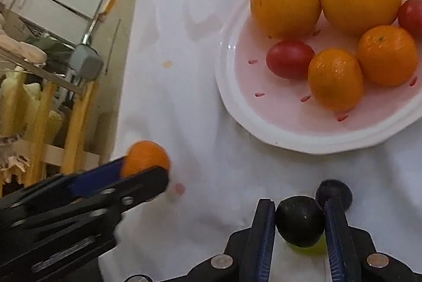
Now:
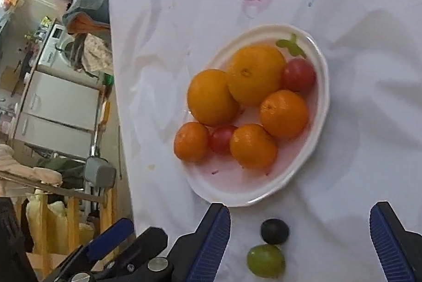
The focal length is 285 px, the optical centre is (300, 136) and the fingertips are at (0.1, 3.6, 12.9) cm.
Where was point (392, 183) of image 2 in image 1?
out of view
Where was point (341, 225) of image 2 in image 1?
out of view
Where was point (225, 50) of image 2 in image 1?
out of view
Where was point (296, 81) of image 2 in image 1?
[420, 24]
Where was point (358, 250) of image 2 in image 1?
out of view
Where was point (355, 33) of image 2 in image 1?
out of view
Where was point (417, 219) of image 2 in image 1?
out of view
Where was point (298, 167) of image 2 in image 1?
[400, 128]
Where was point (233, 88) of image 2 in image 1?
out of view
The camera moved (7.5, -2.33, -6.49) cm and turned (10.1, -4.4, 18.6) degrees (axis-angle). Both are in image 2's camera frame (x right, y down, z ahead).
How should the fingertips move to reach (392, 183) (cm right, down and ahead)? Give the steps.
Match in image 1: out of view, so can't triangulate
Depth ≈ 19.0 cm
Right of the camera ≈ 6.5 cm
Down from the camera ≈ 3.3 cm
Offset = (right, down, depth) - fingertips = (6.5, 3.3, 19.0) - (0.1, 3.6, 12.9) = (6.4, -0.3, 6.1) cm
Between the fingers? no
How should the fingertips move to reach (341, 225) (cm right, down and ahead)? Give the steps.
Match in image 1: out of view, so can't triangulate
Depth ≈ 20.2 cm
Right of the camera ≈ 3.0 cm
Down from the camera ≈ 6.6 cm
Offset = (right, down, depth) - fingertips = (3.0, 6.6, 20.2) - (0.1, 3.6, 12.9) = (2.9, 3.0, 7.3) cm
Between the fingers? no
